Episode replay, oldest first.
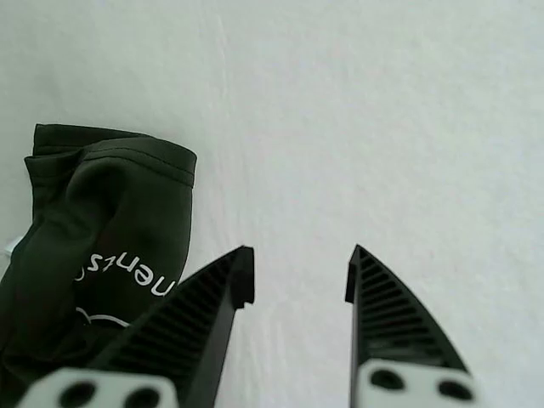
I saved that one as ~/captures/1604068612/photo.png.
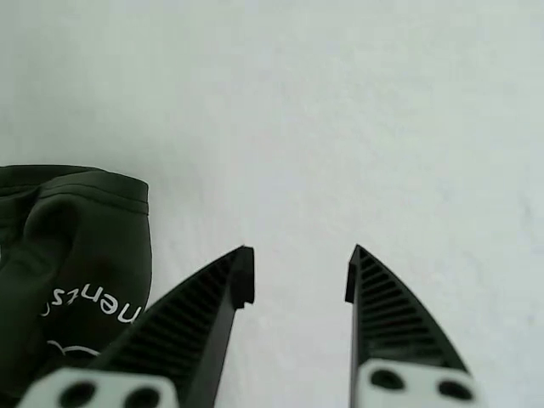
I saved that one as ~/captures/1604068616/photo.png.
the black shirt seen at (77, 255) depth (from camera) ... 214 mm
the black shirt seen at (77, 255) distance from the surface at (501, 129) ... 247 mm
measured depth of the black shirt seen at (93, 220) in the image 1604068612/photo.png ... 211 mm
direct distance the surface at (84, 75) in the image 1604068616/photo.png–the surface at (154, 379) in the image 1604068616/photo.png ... 222 mm
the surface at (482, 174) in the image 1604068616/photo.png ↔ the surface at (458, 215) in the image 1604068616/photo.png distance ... 26 mm
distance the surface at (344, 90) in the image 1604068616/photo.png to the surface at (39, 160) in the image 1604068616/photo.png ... 197 mm
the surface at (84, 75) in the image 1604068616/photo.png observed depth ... 240 mm
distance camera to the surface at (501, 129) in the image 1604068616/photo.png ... 215 mm
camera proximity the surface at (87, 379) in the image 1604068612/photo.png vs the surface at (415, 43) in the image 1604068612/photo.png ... the surface at (87, 379) in the image 1604068612/photo.png
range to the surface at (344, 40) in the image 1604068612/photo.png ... 219 mm
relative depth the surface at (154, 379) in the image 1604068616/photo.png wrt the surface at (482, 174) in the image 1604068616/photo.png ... -145 mm
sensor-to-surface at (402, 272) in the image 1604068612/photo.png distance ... 228 mm
